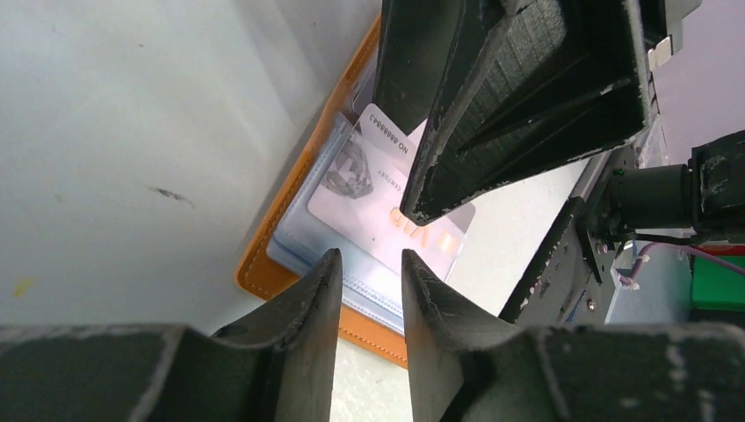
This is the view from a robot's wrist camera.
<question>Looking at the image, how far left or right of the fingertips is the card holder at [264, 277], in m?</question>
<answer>left by 0.039 m</answer>
